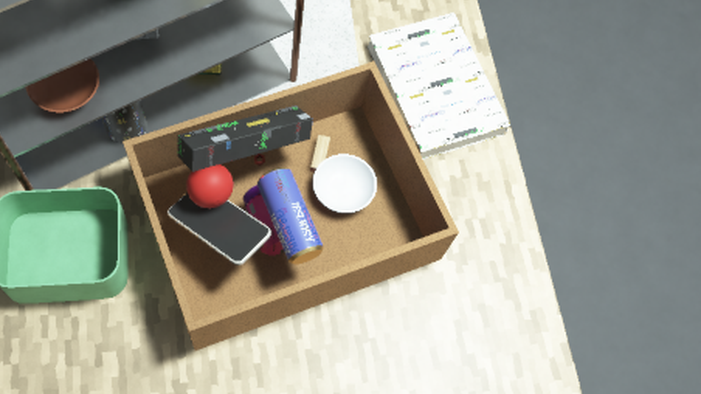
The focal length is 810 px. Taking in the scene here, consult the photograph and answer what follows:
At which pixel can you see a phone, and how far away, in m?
(222, 228), 1.155 m

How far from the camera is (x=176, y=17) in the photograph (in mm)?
1040

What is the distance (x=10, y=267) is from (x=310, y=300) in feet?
1.493

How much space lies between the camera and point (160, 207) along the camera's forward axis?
1250mm

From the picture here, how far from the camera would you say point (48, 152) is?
1.260 metres

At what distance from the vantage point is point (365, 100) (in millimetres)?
1327

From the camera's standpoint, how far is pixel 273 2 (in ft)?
4.075

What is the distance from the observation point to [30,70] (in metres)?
0.987

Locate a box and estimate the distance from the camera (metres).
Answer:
(244, 137), 1.147 metres

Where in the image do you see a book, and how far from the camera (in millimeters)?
[438, 86], 1355 millimeters

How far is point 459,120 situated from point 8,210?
2.353ft

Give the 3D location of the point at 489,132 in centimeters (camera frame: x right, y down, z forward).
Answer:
(22.3, -10.4, 134.0)

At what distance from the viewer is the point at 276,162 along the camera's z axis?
4.273ft

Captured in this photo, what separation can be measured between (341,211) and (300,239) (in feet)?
0.468

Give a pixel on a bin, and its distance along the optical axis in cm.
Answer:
(59,245), 120.7 cm

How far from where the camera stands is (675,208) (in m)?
2.069

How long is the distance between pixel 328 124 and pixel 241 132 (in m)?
0.222

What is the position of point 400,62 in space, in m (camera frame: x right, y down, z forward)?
(0.083, -0.223, 1.365)
